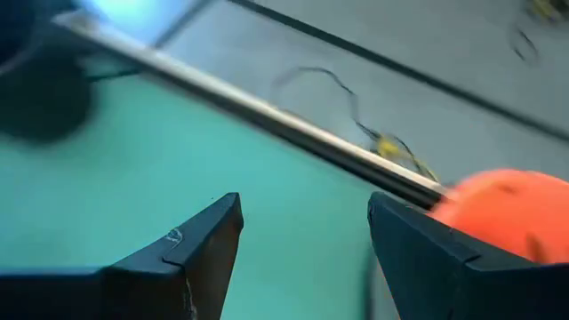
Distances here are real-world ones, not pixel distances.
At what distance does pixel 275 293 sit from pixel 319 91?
124.6 cm

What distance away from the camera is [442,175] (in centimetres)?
130.2

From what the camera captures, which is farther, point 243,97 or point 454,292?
point 243,97

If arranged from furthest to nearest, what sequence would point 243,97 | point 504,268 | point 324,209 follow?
1. point 243,97
2. point 324,209
3. point 504,268

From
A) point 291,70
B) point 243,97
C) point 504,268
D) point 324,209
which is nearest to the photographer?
point 504,268

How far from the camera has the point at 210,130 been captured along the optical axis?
1.302 feet

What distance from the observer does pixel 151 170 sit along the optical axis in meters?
0.368

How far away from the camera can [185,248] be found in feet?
0.210

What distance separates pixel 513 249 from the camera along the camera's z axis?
12.07 inches

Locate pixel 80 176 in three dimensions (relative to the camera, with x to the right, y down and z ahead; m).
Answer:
(-0.254, 0.019, 0.358)

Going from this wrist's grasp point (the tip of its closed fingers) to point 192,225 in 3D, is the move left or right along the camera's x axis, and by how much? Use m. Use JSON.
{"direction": "left", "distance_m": 0.035}

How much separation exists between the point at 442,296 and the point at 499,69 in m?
2.002

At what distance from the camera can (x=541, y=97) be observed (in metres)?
1.539

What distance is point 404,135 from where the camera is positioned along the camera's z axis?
4.517ft

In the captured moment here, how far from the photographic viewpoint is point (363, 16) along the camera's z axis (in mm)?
1709

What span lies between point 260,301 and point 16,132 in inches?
15.18

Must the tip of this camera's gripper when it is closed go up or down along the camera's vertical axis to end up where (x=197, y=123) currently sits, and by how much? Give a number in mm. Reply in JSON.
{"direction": "up", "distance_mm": 71}

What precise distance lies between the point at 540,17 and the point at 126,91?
2.424 metres

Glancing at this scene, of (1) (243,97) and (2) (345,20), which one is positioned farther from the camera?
(2) (345,20)

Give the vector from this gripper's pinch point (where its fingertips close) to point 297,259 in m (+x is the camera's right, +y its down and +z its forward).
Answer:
(0.005, 0.095, 0.225)

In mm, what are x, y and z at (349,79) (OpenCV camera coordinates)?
(343, -424, 1500)

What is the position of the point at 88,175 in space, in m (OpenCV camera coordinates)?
(-0.245, 0.018, 0.359)

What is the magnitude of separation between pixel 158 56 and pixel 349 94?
1.154 meters

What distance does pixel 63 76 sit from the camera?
1.331 ft

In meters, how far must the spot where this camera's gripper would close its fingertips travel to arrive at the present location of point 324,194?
0.265

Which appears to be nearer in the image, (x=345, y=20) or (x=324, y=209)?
(x=324, y=209)

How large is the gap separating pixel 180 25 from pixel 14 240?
60.38 inches
